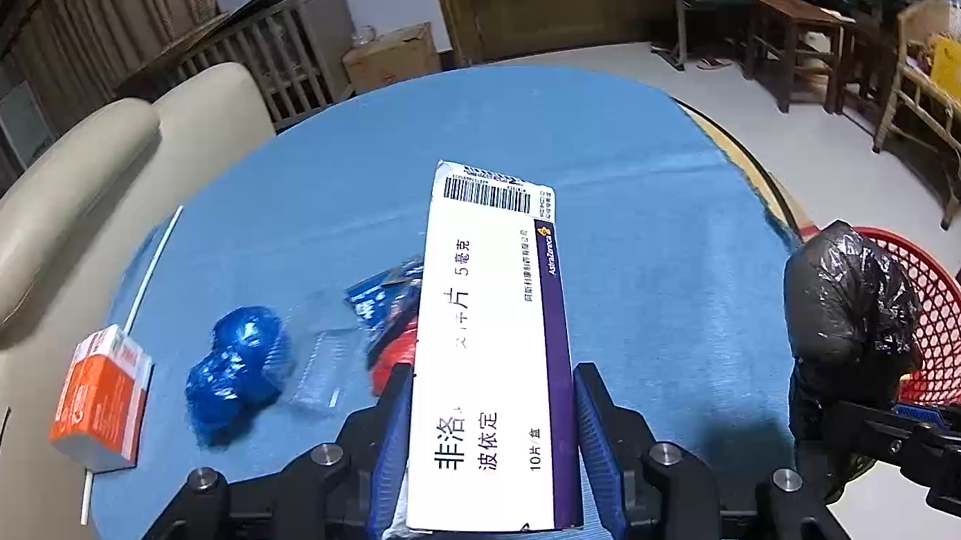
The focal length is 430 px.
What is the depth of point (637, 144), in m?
0.448
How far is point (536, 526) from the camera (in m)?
0.091
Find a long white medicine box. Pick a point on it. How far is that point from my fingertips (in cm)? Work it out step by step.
Where the fingertips would meet: pixel (487, 375), depth ~ 13.1 cm
Long white medicine box: pixel (491, 345), depth ~ 11.8 cm
Forward = object depth - fingertip depth = 11.8 - 13.1 = -1.3 cm
Right of the fingertips ~ 0.1 cm
Down from the fingertips ~ -1.2 cm
Total distance = sqrt(forward**2 + right**2 + down**2) = sqrt((-1.3)**2 + 0.1**2 + (-1.2)**2) = 1.8 cm
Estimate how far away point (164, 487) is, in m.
0.257
